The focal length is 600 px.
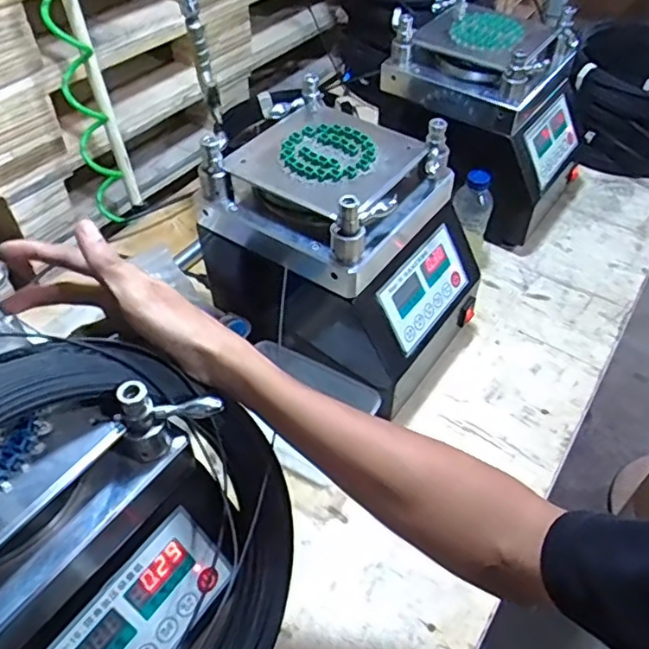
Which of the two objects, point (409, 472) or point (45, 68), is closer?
point (409, 472)

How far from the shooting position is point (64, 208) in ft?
3.333

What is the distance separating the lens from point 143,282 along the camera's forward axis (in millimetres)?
431

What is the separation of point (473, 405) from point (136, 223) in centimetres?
62.1

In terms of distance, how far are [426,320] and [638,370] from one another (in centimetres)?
136.7

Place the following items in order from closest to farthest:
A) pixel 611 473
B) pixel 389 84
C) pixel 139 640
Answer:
pixel 139 640 → pixel 389 84 → pixel 611 473

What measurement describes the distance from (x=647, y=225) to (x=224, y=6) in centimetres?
87.1

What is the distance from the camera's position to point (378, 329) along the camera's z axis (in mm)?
659

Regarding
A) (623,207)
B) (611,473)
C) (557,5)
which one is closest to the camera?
(623,207)

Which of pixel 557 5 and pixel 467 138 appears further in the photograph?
pixel 557 5

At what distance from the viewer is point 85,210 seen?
1.081 metres

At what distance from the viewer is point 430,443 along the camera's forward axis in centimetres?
43.8

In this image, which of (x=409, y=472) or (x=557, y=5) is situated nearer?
(x=409, y=472)

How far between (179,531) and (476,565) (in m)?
0.233

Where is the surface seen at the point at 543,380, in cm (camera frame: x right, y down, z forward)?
(29.5, 7.6, 79.4)

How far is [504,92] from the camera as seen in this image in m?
0.803

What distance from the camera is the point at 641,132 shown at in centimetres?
104.8

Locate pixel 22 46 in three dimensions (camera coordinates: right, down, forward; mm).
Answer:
(-413, -382, 843)

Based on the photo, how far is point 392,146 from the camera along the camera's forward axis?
672mm

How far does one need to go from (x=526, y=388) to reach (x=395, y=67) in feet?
1.655

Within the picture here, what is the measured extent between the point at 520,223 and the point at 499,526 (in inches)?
24.98

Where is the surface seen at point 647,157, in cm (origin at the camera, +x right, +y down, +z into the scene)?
(59.8, -30.8, 107.2)

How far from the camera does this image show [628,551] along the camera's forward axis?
32.7cm
